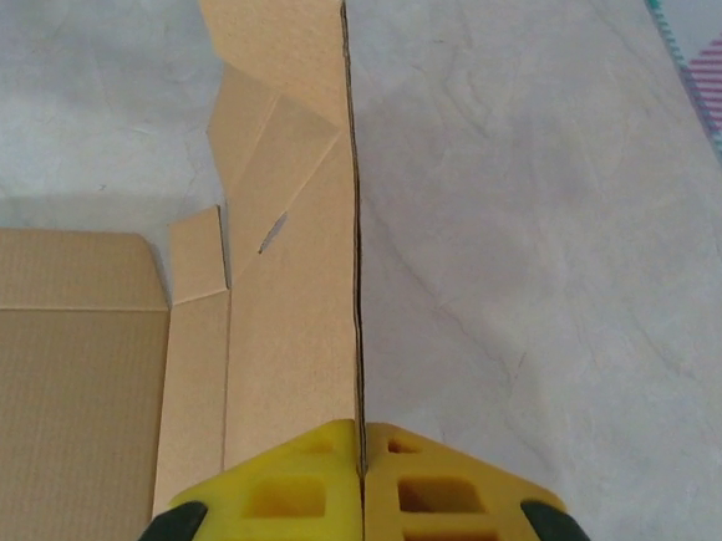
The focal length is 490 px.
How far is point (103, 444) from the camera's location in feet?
0.859

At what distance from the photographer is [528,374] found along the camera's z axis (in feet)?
1.091

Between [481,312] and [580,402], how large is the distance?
0.294 feet

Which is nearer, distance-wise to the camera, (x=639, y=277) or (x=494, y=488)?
(x=494, y=488)

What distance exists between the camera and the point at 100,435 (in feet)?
0.863

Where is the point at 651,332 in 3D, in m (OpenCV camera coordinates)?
(0.219, 0.047, 0.368)

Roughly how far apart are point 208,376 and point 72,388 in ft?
0.243

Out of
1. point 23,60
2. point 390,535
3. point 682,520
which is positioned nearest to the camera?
point 390,535

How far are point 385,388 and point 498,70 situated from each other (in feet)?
1.012

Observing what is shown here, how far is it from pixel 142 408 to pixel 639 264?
0.374 m

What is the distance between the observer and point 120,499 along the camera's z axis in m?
0.254

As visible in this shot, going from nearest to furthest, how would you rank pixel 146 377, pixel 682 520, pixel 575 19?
pixel 146 377 → pixel 682 520 → pixel 575 19

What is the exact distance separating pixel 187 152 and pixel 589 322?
12.38 inches

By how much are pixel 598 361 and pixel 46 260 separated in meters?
0.369

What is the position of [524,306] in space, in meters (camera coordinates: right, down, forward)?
(0.118, 0.026, 0.352)

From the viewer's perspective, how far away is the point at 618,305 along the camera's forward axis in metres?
0.371

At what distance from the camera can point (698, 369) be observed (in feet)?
1.196

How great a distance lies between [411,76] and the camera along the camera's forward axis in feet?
1.360

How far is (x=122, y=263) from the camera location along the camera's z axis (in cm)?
29.9

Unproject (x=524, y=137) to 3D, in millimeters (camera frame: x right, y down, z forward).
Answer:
(140, -114, 417)

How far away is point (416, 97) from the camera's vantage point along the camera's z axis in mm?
407

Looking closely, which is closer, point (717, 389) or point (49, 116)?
point (49, 116)

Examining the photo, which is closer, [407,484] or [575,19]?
[407,484]
